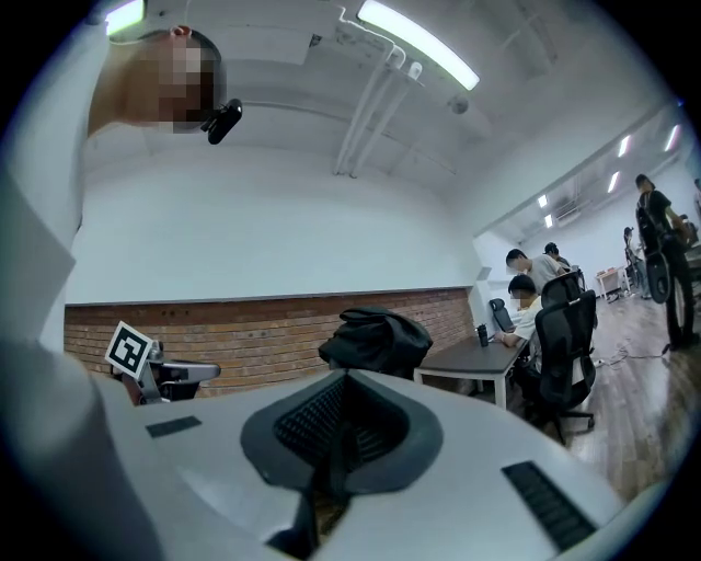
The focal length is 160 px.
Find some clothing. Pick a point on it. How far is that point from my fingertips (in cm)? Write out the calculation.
Where the fingertips would meet: pixel (341, 361), depth: about 10.7 cm
Clothing: pixel (379, 340), depth: about 45.7 cm
Forward = object depth - fingertip depth = 45.7 - 10.7 = 35.0 cm
Right of the fingertips: about 8.5 cm
Down from the fingertips: about 10.8 cm
Distance = sqrt(forward^2 + right^2 + down^2) = sqrt(35.0^2 + 8.5^2 + 10.8^2) = 37.6 cm
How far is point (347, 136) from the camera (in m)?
1.172
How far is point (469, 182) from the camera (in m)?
1.951
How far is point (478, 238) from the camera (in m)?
2.116
